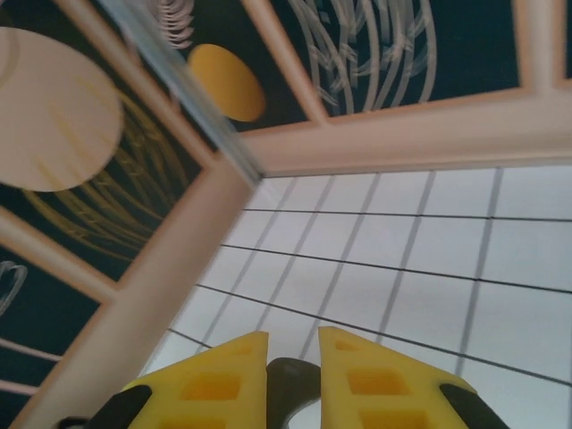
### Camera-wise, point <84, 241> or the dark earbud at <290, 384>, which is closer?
Of point <84, 241> and the dark earbud at <290, 384>, the one in front from the camera's view is the dark earbud at <290, 384>.

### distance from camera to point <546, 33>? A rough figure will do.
Seen from the camera, point <546, 33> lies at a depth of 406 millimetres.

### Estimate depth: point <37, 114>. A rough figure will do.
The distance from the camera to point <37, 114> is 566 millimetres.

